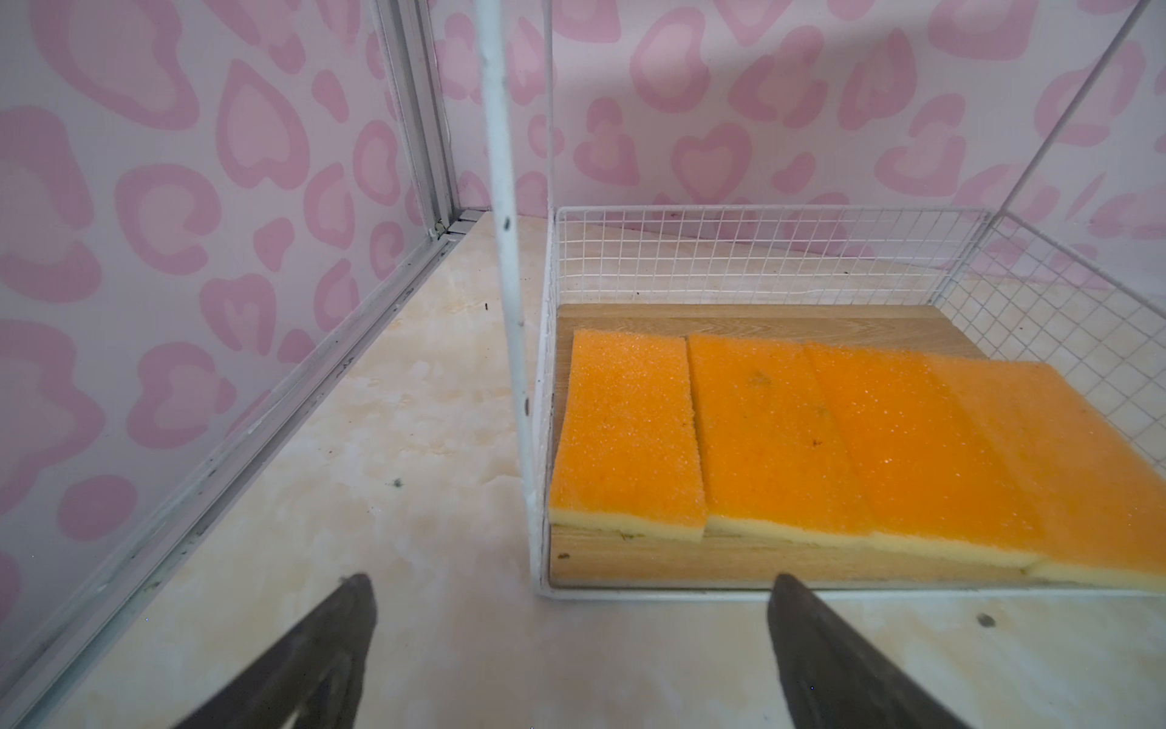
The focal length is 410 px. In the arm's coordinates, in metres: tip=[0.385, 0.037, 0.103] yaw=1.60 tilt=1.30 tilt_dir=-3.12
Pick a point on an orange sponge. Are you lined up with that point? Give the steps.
Orange sponge: pixel (949, 505)
Going straight down, the gripper lands at: (561, 699)
Gap right in the image ≈ 0.171 m
Gap up in the image ≈ 0.055 m
Image right, in the arm's axes = (cos(yaw), sin(yaw)) = (cos(1.60), sin(1.60)) = (-0.029, 1.000)
Image up, in the arm's axes = (-sin(yaw), cos(yaw)) = (-1.000, -0.029)
Move = gap right · image right + gap up · image up = 0.171 · (-0.029, 1.000) + 0.055 · (-1.000, -0.029) = (-0.060, 0.169) m
Goal = tip + move = (0.385, 0.037) + (-0.060, 0.169) = (0.325, 0.206) m
Length of the move = √((-0.060)² + 0.169²) = 0.179 m
Lined up (within 0.02 m)? 0.179 ≥ 0.02, so no
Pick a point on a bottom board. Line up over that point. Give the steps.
Bottom board: pixel (593, 557)
Going straight down, the gripper lands at: (561, 699)
Gap right in the image ≈ 0.013 m
Gap up in the image ≈ 0.045 m
Image right, in the arm's axes = (cos(yaw), sin(yaw)) = (cos(1.60), sin(1.60)) = (-0.029, 1.000)
Image up, in the arm's axes = (-sin(yaw), cos(yaw)) = (-1.000, -0.029)
Move = gap right · image right + gap up · image up = 0.013 · (-0.029, 1.000) + 0.045 · (-1.000, -0.029) = (-0.045, 0.012) m
Goal = tip + move = (0.385, 0.037) + (-0.045, 0.012) = (0.340, 0.049) m
Length of the move = √((-0.045)² + 0.012²) = 0.047 m
Lined up to begin with (within 0.02 m)? 0.047 ≥ 0.02, so no
